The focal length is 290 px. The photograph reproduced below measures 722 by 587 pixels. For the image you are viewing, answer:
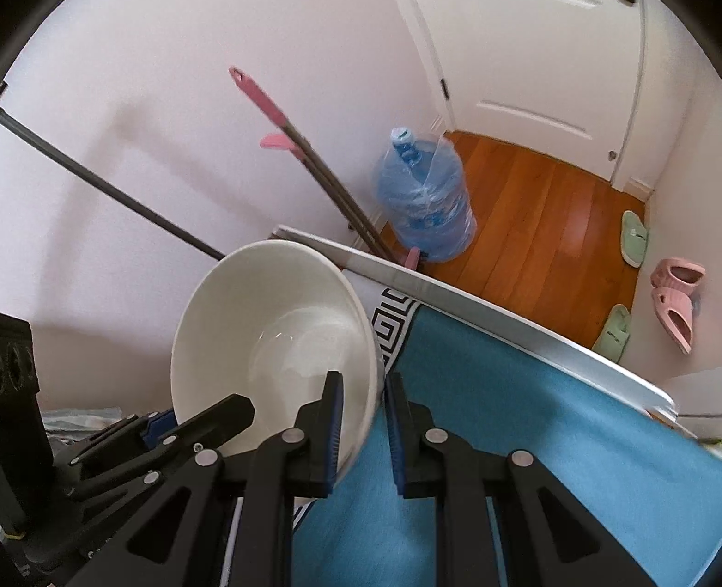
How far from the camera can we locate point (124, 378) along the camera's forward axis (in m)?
0.477

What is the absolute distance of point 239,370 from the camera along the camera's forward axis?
12.9cm

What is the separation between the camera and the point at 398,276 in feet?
0.476

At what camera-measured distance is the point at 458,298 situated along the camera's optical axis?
128 millimetres

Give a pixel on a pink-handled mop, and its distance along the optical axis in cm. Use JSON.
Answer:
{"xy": [287, 128], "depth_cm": 32.6}

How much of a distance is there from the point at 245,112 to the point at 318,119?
0.718 ft

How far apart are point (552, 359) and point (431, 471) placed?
9.3 centimetres

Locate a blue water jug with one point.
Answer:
(425,207)

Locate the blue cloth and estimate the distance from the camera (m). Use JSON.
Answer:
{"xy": [499, 438], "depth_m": 0.114}

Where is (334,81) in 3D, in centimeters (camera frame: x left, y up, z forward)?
(7.1, 57.3, 60.5)

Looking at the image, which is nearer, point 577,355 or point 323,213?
point 577,355

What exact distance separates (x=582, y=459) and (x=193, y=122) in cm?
69.1

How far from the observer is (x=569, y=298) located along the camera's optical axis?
71.0cm

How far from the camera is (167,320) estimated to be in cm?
54.4

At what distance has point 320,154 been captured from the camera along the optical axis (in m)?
0.705

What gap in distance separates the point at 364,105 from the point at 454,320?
82.7 cm

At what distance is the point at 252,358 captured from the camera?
5.24 inches

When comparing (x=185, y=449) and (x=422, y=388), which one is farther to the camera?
(x=422, y=388)

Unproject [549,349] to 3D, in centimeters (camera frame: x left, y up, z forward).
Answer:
(-8.6, -2.4, 10.7)
